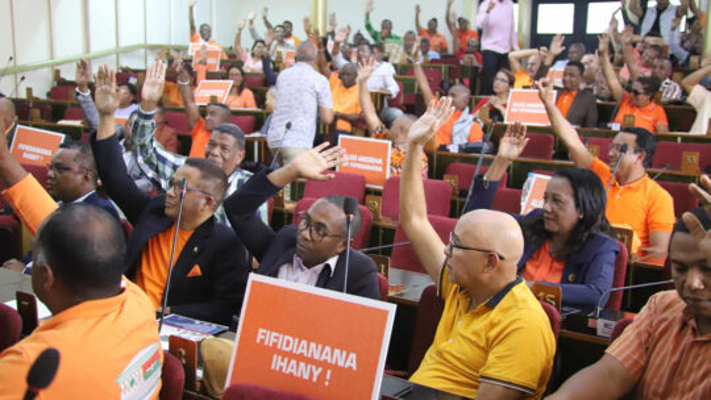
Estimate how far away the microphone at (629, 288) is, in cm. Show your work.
Edges: (595, 314), (673, 279)
True size parallel to the image plane ≈ 31.6 cm
Apparent size = sqrt((673 - 595)^2 + (314 - 279)^2) = 85 px
Focal length ≈ 700 px
Distance = focal length * true size / apparent size = 700 * 31.6 / 85 = 260.2 cm
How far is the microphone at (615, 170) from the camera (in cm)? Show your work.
Edges: (626, 143), (605, 189)
True size parallel to the image plane ≈ 26.9 cm
Apparent size = sqrt((626 - 605)^2 + (189 - 143)^2) = 51 px
Distance = focal length * true size / apparent size = 700 * 26.9 / 51 = 369.2 cm
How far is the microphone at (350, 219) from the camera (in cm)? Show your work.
Edges: (347, 197), (346, 293)
True size parallel to the image plane ≈ 32.0 cm
Apparent size = sqrt((347 - 346)^2 + (293 - 197)^2) = 96 px
Distance = focal length * true size / apparent size = 700 * 32.0 / 96 = 233.3 cm
